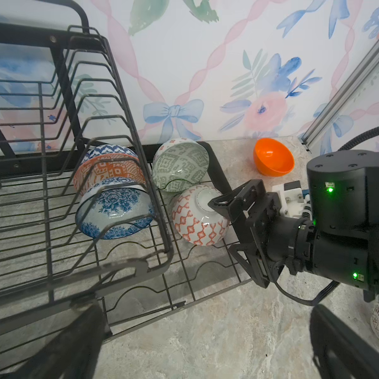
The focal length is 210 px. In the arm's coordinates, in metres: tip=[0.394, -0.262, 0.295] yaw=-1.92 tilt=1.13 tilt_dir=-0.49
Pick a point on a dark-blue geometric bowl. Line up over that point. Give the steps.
Dark-blue geometric bowl: at (110, 150)
Going straight down, the gripper lands at: (152, 351)
Offset right in the picture: about -0.105 m
Offset up in the picture: about 0.230 m
Picture right, in the arm's axes = (cos(yaw), sin(yaw)) = (cos(-1.92), sin(-1.92)) = (-0.342, -0.940)
Picture up, in the arm's axes = (-sin(yaw), cos(yaw)) = (0.940, -0.342)
Move = offset right * picture right + offset up * picture up = -0.105 * (-0.342, -0.940) + 0.230 * (0.940, -0.342) = (0.252, 0.020) m
New position = tip + move = (0.394, -0.262) + (0.252, 0.020) = (0.646, -0.242) m
Distance to move = sqrt(0.252^2 + 0.020^2) = 0.253 m
Lined up to begin with (within 0.02 m)? 0.253 >= 0.02, so no
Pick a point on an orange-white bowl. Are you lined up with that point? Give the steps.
Orange-white bowl: at (197, 220)
Going straight down, the gripper lands at: (152, 351)
Offset right in the picture: about 0.047 m
Offset up in the picture: about 0.171 m
Picture right, in the arm's axes = (cos(yaw), sin(yaw)) = (cos(-1.92), sin(-1.92)) = (-0.342, -0.940)
Picture up, in the arm's axes = (-sin(yaw), cos(yaw)) = (0.940, -0.342)
Move = offset right * picture right + offset up * picture up = 0.047 * (-0.342, -0.940) + 0.171 * (0.940, -0.342) = (0.145, -0.103) m
New position = tip + move = (0.394, -0.262) + (0.145, -0.103) = (0.539, -0.365) m
Distance to move = sqrt(0.145^2 + (-0.103)^2) = 0.178 m
Lined up (within 0.02 m)? 0.178 >= 0.02, so no
